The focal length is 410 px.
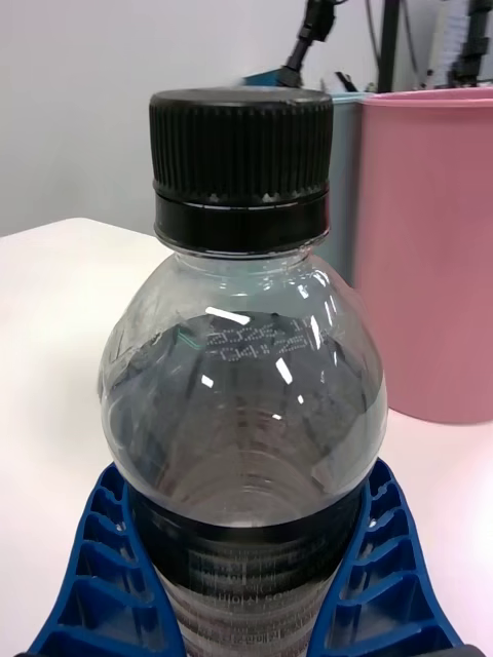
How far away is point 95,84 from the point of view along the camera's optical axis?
52.12 inches

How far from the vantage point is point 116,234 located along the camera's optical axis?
75.7 cm

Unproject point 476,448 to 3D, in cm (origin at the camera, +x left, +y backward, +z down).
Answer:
(-16.9, -28.9, 8.4)

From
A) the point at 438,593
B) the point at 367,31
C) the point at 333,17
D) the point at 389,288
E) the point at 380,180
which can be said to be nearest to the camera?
the point at 438,593

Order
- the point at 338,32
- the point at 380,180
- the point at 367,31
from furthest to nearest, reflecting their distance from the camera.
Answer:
the point at 367,31
the point at 338,32
the point at 380,180

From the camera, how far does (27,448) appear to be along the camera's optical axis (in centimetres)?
31.2

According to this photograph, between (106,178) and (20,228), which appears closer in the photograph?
(20,228)

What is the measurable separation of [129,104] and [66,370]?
1.370 metres

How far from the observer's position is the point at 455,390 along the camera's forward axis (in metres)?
0.291

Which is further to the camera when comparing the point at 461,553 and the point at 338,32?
the point at 338,32

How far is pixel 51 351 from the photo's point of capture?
0.428 metres

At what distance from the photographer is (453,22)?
8.871 feet

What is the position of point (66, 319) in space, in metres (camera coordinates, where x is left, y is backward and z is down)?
(0.212, -0.485, -0.014)

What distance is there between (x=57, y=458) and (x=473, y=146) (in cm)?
33.8

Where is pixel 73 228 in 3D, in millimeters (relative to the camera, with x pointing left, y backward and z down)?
(337, -802, -206)

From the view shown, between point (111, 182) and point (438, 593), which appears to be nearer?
point (438, 593)

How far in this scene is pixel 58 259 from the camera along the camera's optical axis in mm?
660

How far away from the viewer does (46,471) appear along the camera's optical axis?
0.293 metres

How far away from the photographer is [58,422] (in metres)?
0.335

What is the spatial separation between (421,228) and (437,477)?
165 millimetres

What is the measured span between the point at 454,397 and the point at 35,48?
1.449 meters

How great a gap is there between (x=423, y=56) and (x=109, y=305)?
10.799 feet

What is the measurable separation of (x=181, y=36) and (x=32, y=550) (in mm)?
1778
